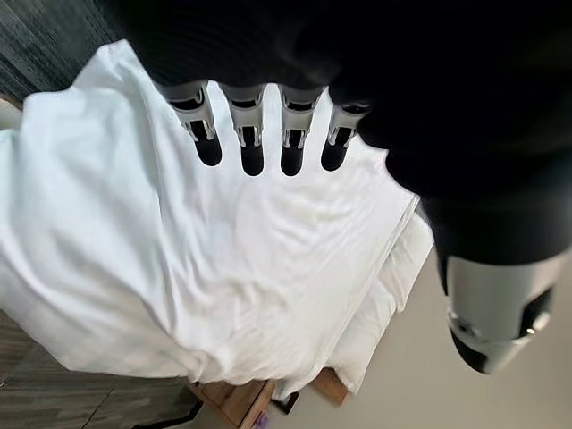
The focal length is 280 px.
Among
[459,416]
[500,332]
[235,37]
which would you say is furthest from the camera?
[459,416]

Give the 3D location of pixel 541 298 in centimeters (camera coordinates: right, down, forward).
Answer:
(6.9, 1.9, 7.8)

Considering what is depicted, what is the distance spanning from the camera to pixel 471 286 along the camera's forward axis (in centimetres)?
8.3

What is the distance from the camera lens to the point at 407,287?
1.398 m

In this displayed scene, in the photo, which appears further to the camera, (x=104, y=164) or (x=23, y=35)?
(x=23, y=35)

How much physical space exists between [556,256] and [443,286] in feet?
0.105

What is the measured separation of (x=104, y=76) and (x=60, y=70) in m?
0.579

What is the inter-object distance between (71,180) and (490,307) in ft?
0.964

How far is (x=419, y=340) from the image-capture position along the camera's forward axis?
51.58 inches

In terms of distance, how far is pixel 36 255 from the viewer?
0.225 meters

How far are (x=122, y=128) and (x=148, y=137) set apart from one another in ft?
0.083

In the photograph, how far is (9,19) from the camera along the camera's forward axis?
55.5 centimetres

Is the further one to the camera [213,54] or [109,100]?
[109,100]

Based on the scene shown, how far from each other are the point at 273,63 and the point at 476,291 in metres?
0.085

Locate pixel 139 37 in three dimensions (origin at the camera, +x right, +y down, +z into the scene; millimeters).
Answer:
(-35, -45, 65)

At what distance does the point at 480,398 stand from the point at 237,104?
153.4 centimetres

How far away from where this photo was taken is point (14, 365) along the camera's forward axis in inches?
30.62

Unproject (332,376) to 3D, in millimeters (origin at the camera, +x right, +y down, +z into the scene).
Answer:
(193, 695, 1325)

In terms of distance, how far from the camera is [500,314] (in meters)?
0.084

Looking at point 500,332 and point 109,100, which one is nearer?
point 500,332

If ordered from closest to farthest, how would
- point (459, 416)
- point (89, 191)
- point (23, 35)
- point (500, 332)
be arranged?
point (500, 332) < point (89, 191) < point (23, 35) < point (459, 416)

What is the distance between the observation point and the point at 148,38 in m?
0.065

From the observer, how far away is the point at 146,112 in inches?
10.58
